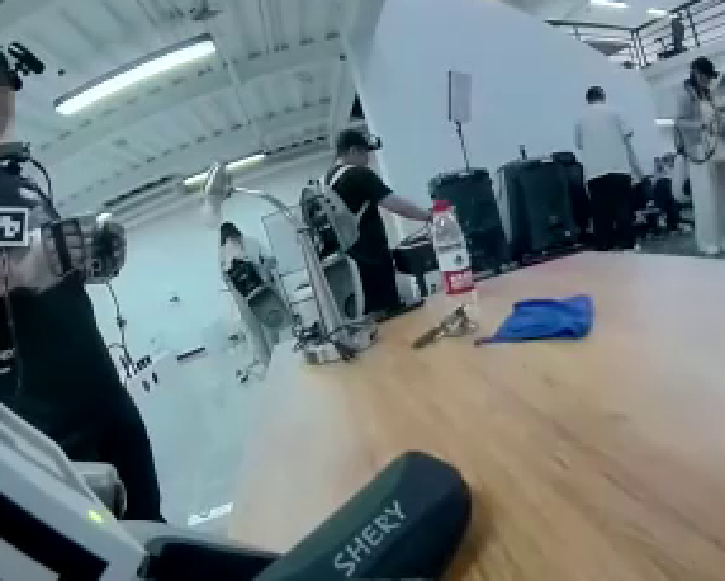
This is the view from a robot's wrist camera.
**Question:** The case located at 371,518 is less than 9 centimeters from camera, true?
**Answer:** no

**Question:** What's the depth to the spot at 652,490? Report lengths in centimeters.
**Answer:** 19.0 centimeters

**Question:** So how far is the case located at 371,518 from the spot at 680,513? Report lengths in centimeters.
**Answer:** 19.4 centimeters

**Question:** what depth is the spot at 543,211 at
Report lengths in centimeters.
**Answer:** 389.7 centimeters

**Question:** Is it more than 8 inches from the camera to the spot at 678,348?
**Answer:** yes

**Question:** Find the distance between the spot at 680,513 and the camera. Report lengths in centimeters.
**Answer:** 16.3 centimeters

